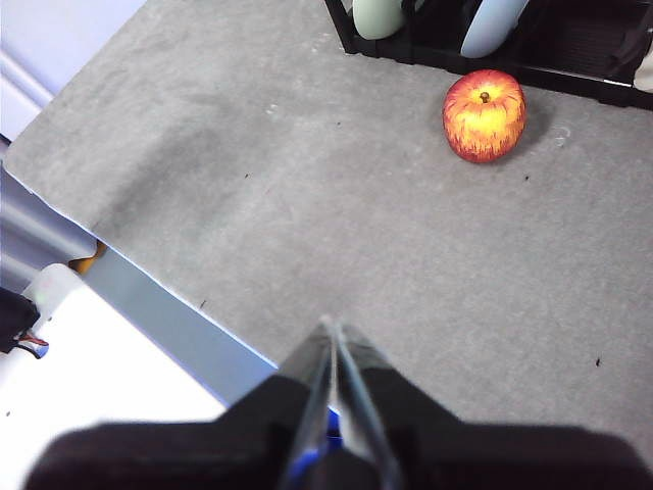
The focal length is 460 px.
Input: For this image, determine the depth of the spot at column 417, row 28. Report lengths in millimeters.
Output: about 512 mm
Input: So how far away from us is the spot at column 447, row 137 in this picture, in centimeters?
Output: about 42 cm
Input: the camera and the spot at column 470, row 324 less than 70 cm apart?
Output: yes
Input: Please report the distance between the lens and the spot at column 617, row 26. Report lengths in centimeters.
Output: about 44 cm
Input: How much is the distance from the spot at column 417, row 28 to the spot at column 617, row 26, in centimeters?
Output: about 20 cm
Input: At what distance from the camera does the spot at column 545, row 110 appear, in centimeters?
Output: about 43 cm
